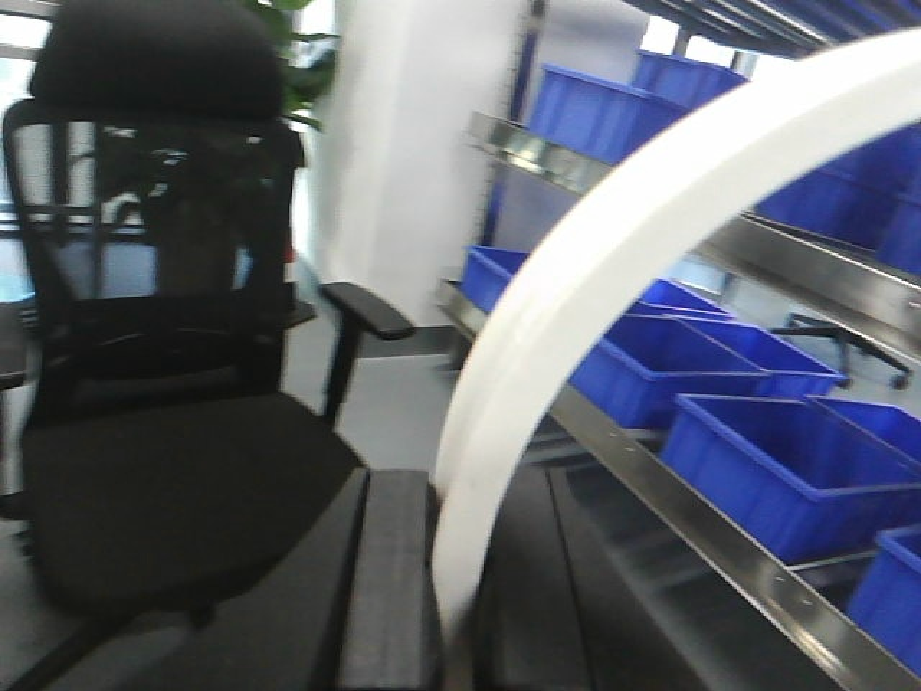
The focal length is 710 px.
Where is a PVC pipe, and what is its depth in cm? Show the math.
Position in the image: (605, 244)
Opposite edges: (442, 499), (855, 42)
Span in the image = √((855 − 442)² + (499 − 42)²) = 616 px
Actual span ≈ 7.1 cm
Depth = focal length × actual span / span in the image = 710 × 7.1 / 616 = 8.2 cm
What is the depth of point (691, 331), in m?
1.931
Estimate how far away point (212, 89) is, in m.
1.202
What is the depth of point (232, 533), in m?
1.022
